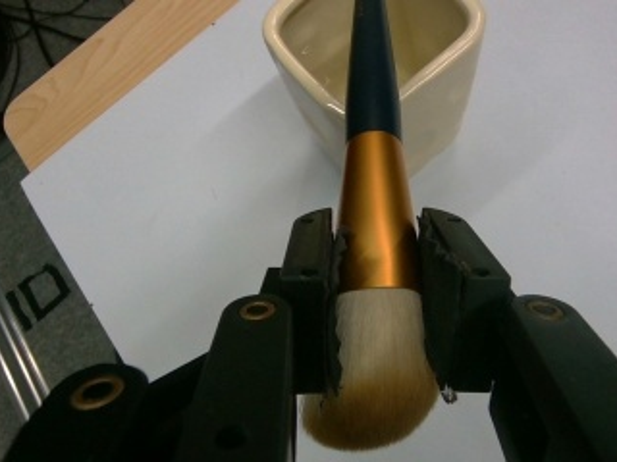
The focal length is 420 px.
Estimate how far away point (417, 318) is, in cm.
9.0
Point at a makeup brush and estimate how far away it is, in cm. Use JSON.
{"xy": [367, 414], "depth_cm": 8.1}
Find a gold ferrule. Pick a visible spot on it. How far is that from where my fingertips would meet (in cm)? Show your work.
Where the fingertips would meet: at (373, 259), depth ≈ 11.4 cm
Gold ferrule: at (375, 216), depth ≈ 9.9 cm
Forward = object depth − fingertip depth = 9.9 − 11.4 = -1.5 cm
Right of the fingertips ≈ -0.1 cm
Down from the fingertips ≈ -1.1 cm
Total distance = √(forward² + right² + down²) = √((-1.5)² + (-0.1)² + (-1.1)²) = 1.9 cm
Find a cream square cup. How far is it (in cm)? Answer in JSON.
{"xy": [438, 25], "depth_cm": 20.8}
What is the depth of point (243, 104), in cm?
31.0
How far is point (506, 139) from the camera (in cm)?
27.1
